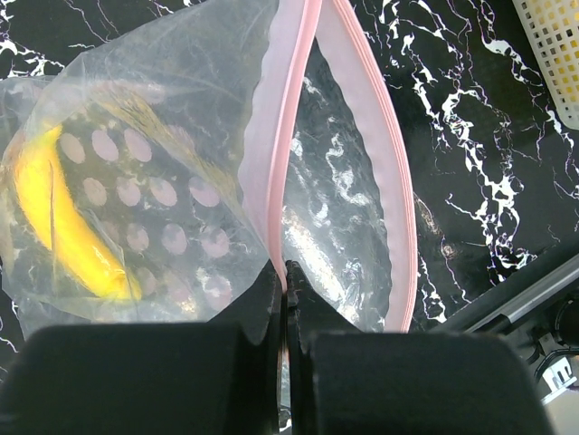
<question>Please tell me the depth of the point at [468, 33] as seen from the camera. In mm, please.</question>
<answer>about 368 mm</answer>
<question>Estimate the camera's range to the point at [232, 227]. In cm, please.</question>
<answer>about 34.1 cm</answer>
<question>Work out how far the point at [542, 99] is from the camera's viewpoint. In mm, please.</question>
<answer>about 389 mm</answer>
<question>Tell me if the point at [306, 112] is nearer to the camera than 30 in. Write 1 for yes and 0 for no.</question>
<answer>1</answer>
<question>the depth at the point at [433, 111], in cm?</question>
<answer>about 37.1 cm</answer>
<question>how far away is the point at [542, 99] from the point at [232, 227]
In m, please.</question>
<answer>about 0.369 m</answer>
